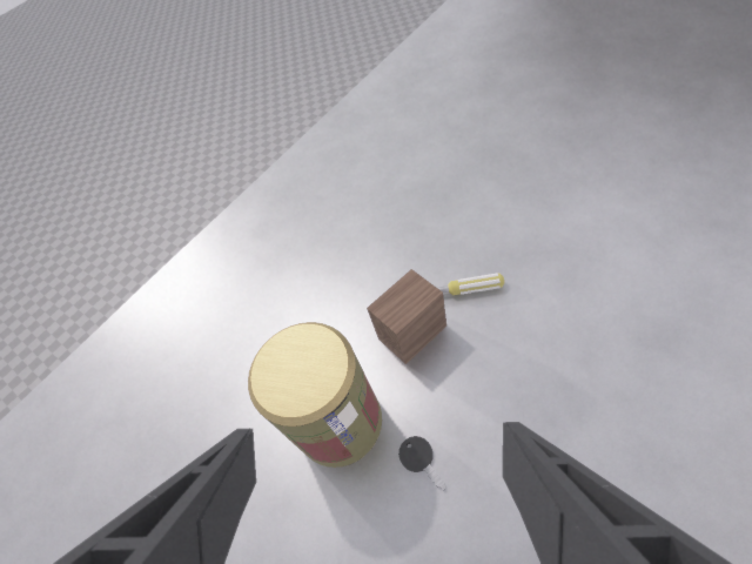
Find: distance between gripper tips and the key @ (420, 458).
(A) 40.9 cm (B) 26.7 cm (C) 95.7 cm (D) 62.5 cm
B
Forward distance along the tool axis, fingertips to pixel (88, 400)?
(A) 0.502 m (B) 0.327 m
B
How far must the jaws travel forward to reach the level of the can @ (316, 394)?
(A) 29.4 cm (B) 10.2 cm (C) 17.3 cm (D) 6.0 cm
C
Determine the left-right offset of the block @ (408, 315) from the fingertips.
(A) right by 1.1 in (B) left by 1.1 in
A
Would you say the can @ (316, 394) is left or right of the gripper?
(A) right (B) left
B
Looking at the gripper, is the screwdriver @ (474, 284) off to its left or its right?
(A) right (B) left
A
